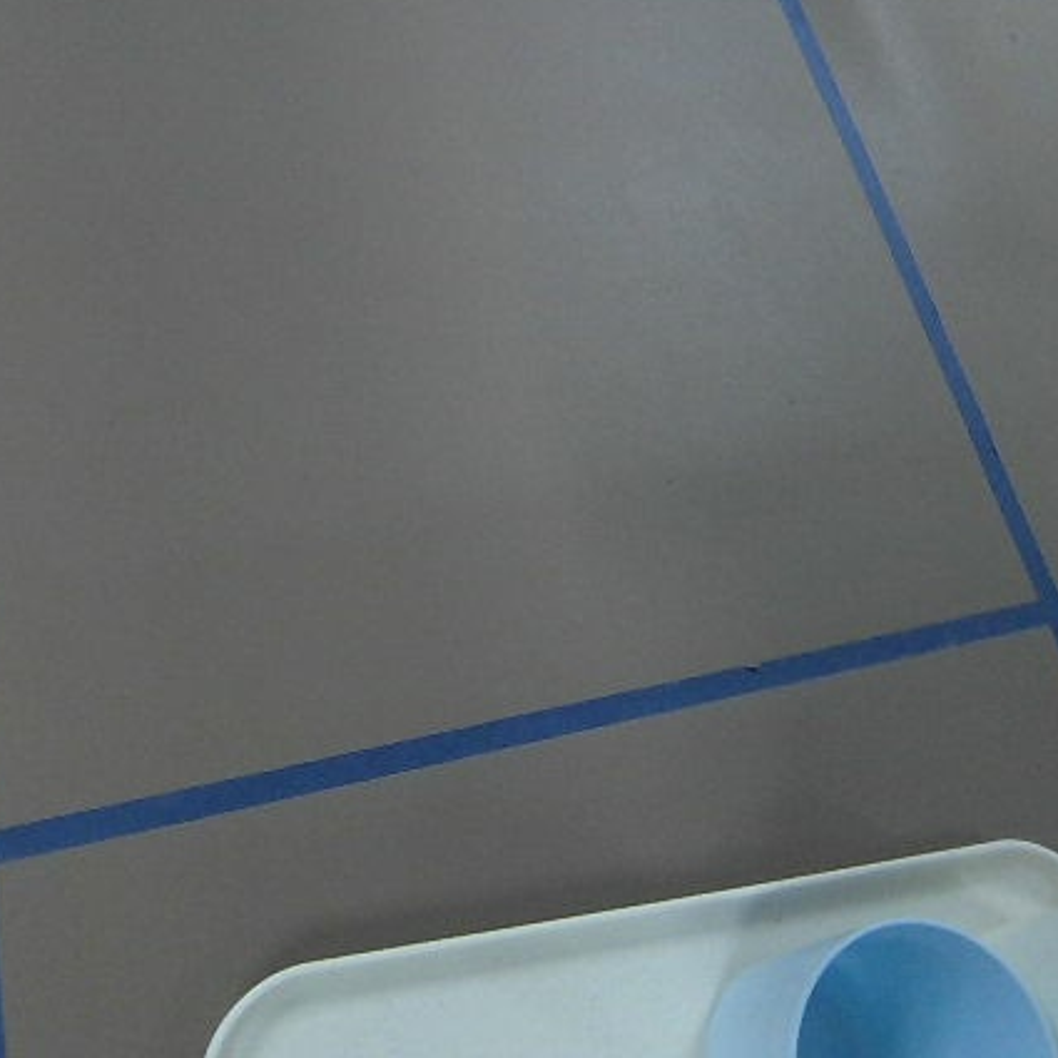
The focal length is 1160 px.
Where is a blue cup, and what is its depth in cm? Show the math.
Location: (894, 989)
Opposite edges: (728, 989), (1024, 989)
Apparent span = 1024 - 728 = 296 px
Real span ≈ 8.7 cm
Distance = focal length * real span / apparent span = 1160 * 8.7 / 296 = 34.1 cm
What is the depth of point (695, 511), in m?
0.443
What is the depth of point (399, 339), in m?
0.446
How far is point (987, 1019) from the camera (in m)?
0.322
